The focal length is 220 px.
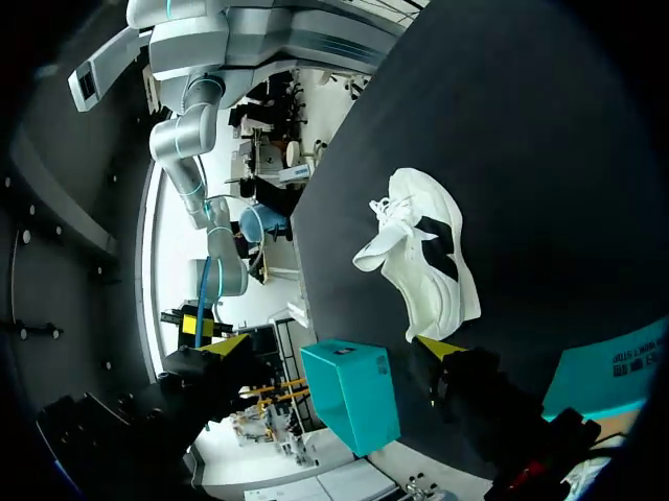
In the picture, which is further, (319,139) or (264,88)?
(264,88)

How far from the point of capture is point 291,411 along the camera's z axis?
2425 mm

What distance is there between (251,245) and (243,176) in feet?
4.185

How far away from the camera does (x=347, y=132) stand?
22.56 inches

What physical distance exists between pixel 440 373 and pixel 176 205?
3.978m

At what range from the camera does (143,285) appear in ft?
7.138

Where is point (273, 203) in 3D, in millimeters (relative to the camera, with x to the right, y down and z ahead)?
(-611, -549, 2184)

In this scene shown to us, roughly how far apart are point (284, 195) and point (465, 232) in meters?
2.212

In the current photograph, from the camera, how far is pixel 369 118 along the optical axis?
0.472 meters

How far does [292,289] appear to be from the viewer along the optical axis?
329.0 centimetres

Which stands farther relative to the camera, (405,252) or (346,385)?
(346,385)

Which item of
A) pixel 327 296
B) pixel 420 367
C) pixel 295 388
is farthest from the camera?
pixel 295 388

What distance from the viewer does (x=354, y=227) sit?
1.971 ft

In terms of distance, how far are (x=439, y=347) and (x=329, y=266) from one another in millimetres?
704

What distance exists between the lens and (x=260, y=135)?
3.250m

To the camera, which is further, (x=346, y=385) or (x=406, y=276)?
(x=346, y=385)

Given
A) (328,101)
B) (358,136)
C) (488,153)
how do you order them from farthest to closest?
(328,101) > (358,136) > (488,153)

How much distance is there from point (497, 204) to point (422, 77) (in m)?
0.283

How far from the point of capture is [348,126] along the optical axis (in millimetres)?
565

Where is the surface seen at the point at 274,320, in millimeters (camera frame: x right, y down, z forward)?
(-740, 829, 2665)

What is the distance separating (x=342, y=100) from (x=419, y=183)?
229.1cm

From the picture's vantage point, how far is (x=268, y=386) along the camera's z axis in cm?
224.6

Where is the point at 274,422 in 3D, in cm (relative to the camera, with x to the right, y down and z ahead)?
(-87.0, 249.3, 253.4)
